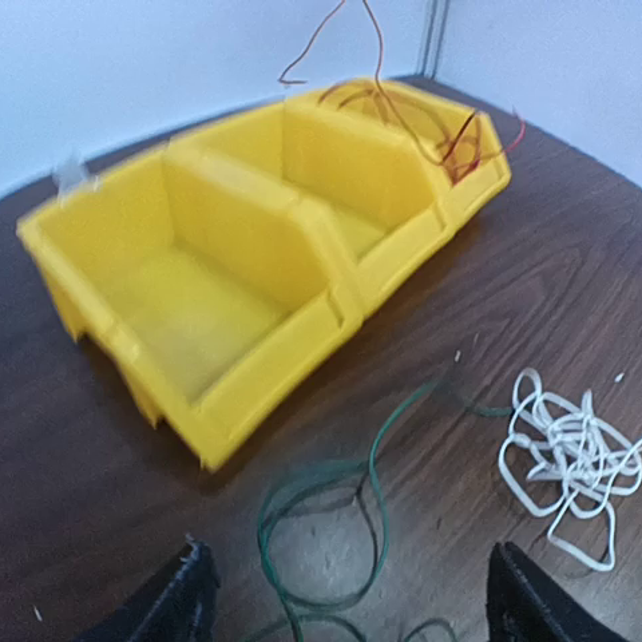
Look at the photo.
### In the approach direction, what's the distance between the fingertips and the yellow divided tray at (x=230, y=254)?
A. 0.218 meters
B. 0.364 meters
A

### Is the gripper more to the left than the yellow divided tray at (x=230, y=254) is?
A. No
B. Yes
A

